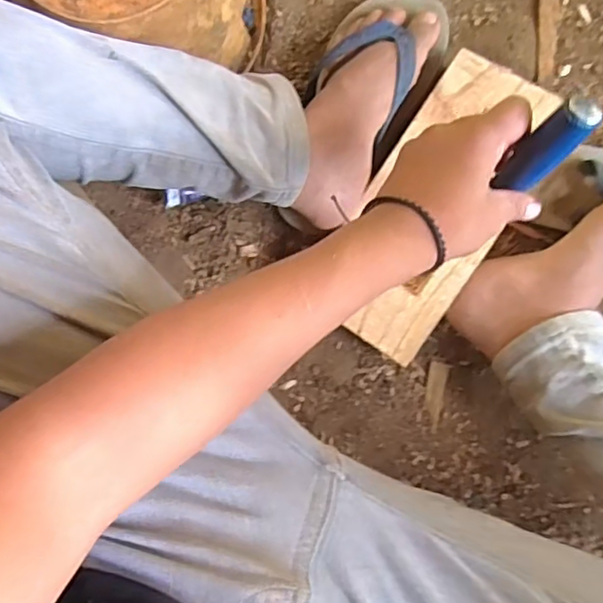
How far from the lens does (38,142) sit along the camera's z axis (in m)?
0.371

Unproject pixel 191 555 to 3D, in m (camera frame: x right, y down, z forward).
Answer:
(-0.055, 0.122, 0.302)

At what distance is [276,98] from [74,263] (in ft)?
0.774

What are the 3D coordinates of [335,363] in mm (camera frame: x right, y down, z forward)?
(31, 59, 596)

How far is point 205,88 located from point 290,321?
0.797 ft

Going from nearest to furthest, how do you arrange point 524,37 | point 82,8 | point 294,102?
point 82,8 < point 294,102 < point 524,37

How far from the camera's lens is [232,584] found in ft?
0.969

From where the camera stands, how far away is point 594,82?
56.6 cm

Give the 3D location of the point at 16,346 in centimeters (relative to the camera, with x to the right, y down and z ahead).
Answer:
(-15.5, 2.4, 31.5)

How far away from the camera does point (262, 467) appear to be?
344 millimetres

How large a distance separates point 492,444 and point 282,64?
423 mm

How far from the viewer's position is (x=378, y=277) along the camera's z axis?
32.9 cm

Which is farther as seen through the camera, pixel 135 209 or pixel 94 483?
pixel 135 209

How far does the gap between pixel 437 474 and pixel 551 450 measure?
0.109 metres

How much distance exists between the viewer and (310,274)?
307 mm

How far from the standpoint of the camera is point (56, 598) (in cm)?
23.1

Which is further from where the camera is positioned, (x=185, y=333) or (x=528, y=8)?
(x=528, y=8)

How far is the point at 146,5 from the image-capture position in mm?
420

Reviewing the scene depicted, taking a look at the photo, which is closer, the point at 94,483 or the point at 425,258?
the point at 94,483

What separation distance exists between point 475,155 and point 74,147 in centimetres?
25.7

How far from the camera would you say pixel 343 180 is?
510 mm

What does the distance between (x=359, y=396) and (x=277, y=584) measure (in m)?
0.308

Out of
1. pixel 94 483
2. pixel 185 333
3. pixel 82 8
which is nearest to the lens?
pixel 94 483
